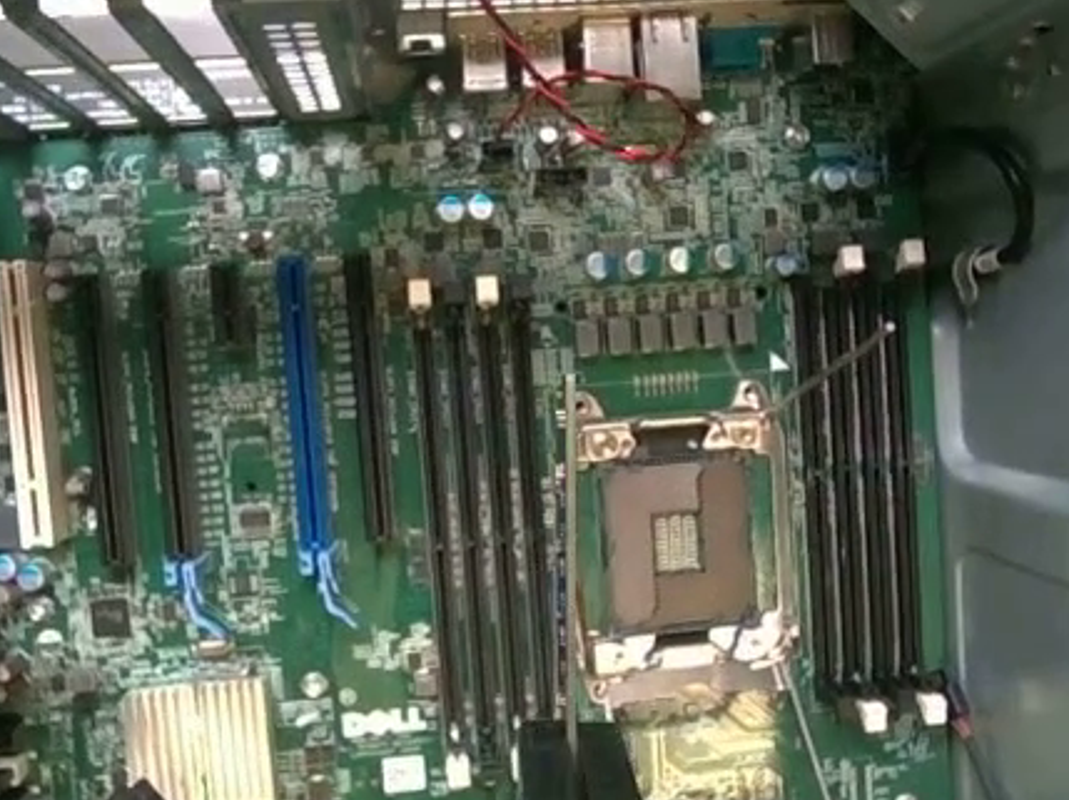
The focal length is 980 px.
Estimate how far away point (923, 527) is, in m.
0.329
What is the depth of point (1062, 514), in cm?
27.2
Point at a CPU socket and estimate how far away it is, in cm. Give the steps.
Pixel: (686, 549)
Edges: (679, 418), (692, 687)
Apparent size = √((692 − 679)² + (687 − 418)²) = 269 px
Real size ≈ 8.7 cm
Depth = focal length × real size ÷ apparent size = 980 × 8.7 ÷ 269 = 31.7 cm
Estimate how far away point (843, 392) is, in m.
0.324
